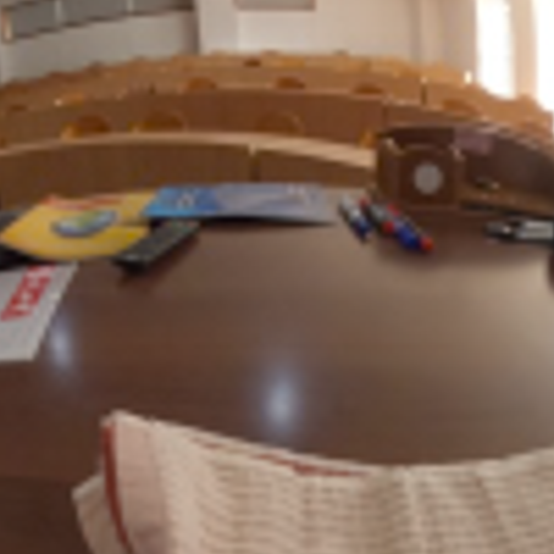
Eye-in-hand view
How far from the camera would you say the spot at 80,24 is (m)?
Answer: 6.120 m
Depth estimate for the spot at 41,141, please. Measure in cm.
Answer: 349.4 cm
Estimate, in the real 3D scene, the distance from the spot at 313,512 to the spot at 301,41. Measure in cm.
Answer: 711.7 cm
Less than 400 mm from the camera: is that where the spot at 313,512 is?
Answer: Yes
